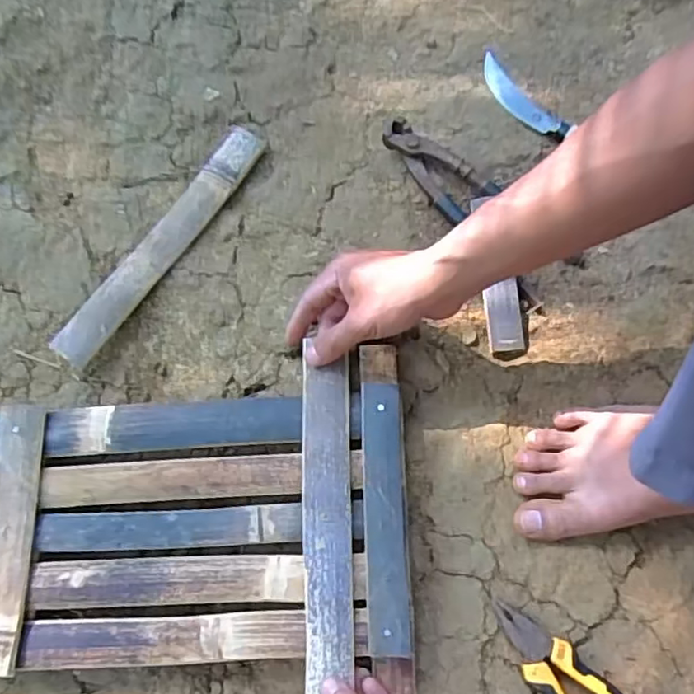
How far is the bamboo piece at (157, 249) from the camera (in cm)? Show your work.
Edges: (256, 134), (62, 361)
Physical size ≈ 27.2 cm
Size in the image = sqrt((256 - 62)^2 + (361 - 134)^2) = 299 px
Focal length ≈ 630 px
Depth = focal length * physical size / size in the image = 630 * 27.2 / 299 = 57.3 cm
